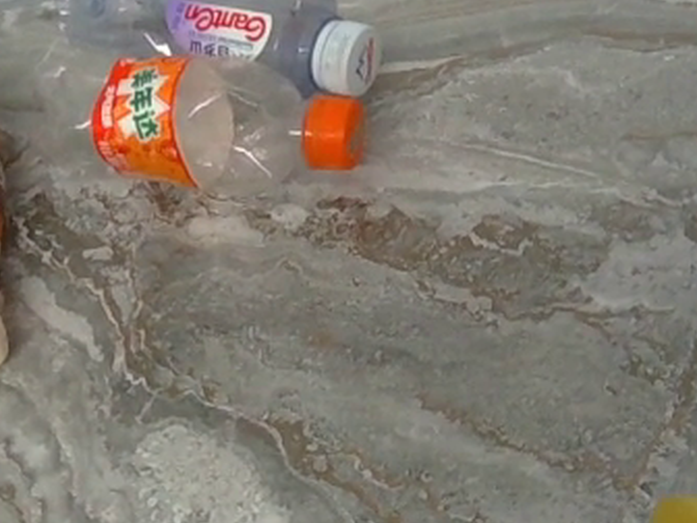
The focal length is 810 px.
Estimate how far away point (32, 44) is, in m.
0.505
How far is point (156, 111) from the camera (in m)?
0.343
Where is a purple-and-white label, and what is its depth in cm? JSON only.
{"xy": [214, 30], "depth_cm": 37.0}
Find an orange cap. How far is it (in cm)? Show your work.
Location: (332, 117)
Edge pixels: (335, 96), (335, 169)
Span in pixels = 169 − 96 = 73 px
Real span ≈ 2.9 cm
Depth = focal length × real span ÷ span in pixels = 810 × 2.9 ÷ 73 = 32.2 cm
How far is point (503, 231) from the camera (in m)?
0.317
